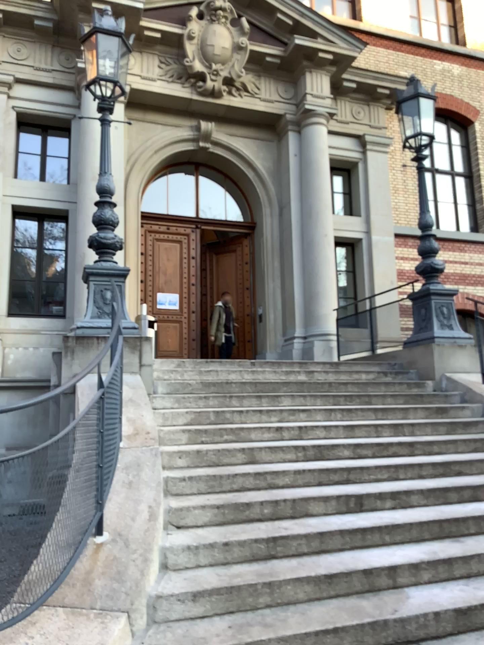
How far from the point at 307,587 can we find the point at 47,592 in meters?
1.33

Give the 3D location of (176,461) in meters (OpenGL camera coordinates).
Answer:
(-0.47, -1.07, -3.90)

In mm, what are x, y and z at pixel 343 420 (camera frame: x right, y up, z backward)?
(949, -981, -4965)

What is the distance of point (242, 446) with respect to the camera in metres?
4.27

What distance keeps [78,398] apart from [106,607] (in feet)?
3.12

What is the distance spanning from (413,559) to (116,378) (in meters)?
2.09

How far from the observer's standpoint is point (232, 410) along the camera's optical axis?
4953mm

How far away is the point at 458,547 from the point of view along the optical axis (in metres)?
3.22

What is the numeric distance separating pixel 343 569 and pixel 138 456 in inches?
61.4

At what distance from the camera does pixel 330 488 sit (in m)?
3.81

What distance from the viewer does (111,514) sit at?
9.90ft

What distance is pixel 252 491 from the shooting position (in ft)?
12.0

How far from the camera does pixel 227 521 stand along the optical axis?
3332mm

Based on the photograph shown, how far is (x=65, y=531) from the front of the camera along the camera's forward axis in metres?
2.46

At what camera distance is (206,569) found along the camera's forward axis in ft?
9.43

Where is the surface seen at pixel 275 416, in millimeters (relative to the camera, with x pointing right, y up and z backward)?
(313, -928, -4930)
